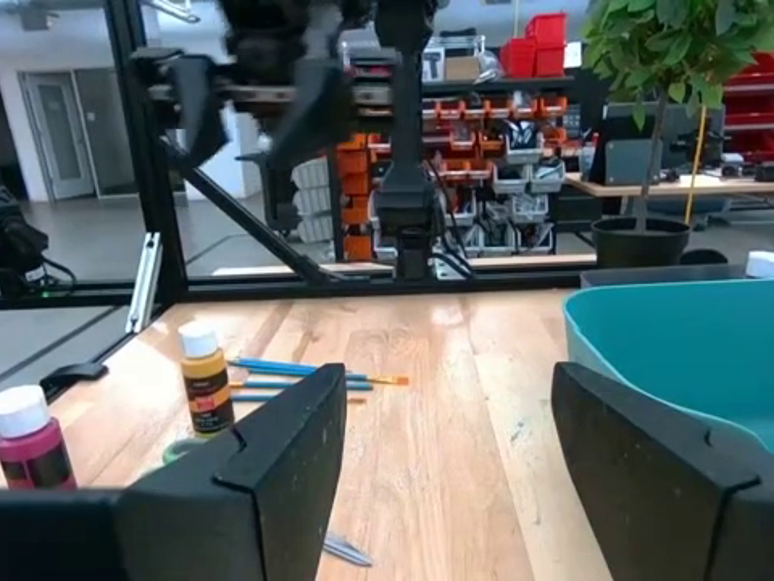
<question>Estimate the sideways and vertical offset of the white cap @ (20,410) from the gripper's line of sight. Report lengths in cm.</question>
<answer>19.7 centimeters to the left; 8.8 centimeters down</answer>
